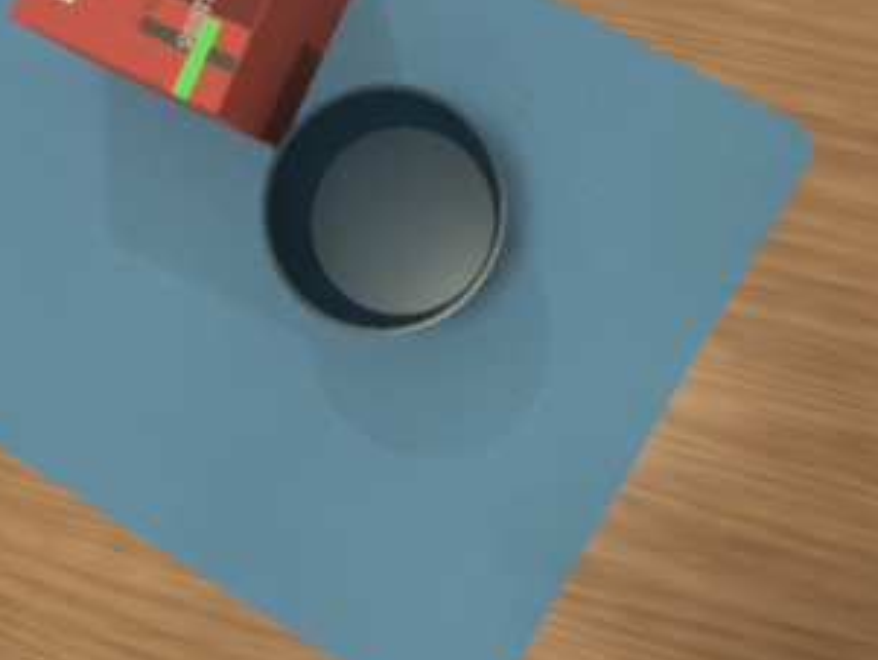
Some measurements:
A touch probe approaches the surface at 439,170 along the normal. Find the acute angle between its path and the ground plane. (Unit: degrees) 90
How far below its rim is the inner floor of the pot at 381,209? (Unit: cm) 4
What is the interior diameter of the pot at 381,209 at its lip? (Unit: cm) 11
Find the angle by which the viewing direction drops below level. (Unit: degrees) 80
